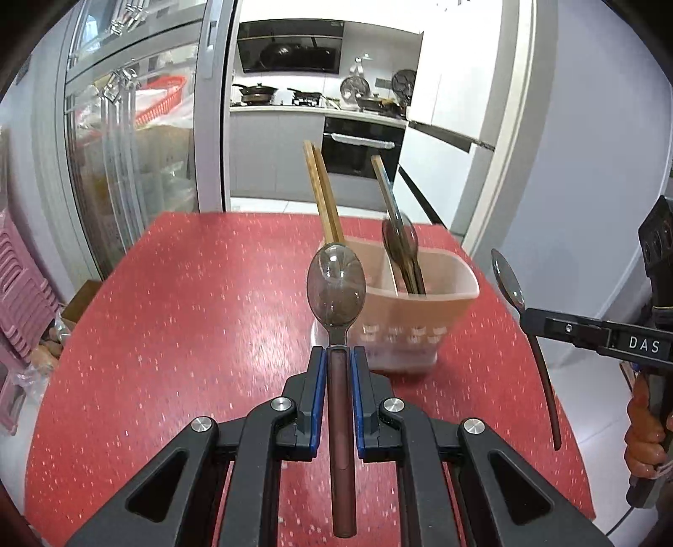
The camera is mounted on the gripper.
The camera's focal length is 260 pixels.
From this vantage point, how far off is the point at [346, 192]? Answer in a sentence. The range from the camera to the point at [346, 192] is 198.7 cm.
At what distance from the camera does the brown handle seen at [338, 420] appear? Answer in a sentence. The camera is separated from the brown handle seen at [338, 420] by 9.8 cm.
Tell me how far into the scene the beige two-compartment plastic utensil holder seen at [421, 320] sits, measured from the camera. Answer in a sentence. Looking through the camera, the beige two-compartment plastic utensil holder seen at [421, 320] is about 23.6 cm away.
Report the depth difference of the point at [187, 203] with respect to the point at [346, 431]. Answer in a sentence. Behind the point at [346, 431], at a greater camera distance, sits the point at [187, 203], by 61.5 cm.
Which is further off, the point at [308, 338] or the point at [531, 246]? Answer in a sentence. Of the two, the point at [308, 338] and the point at [531, 246], the farther is the point at [531, 246].
